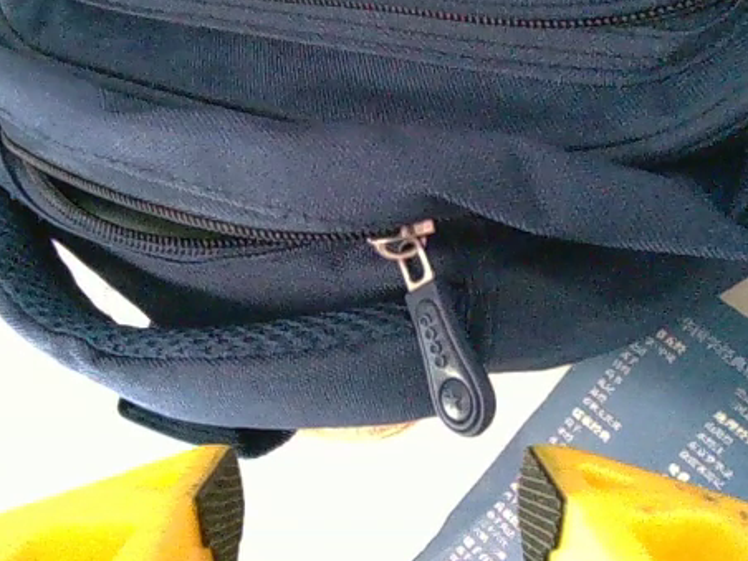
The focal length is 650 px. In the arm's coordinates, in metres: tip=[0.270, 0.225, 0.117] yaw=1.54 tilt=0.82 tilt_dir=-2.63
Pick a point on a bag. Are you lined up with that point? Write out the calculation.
Bag: pixel (416, 113)
Spot straight below the gripper: (468, 454)
Offset right in the picture ≈ -0.009 m
Offset up in the picture ≈ 0.071 m
Picture right, in the arm's axes = (cos(yaw), sin(yaw)) = (cos(1.54), sin(1.54)) = (0.031, 1.000)
Picture up, in the arm's axes = (-sin(yaw), cos(yaw)) = (-1.000, 0.031)
Move = offset right · picture right + offset up · picture up = -0.009 · (0.031, 1.000) + 0.071 · (-1.000, 0.031) = (-0.071, -0.007) m
Target = tip + move = (0.270, 0.225) + (-0.071, -0.007) = (0.199, 0.218) m
Distance to move = √((-0.071)² + (-0.007)²) = 0.071 m
Lined up (within 0.02 m)? 0.071 ≥ 0.02, so no
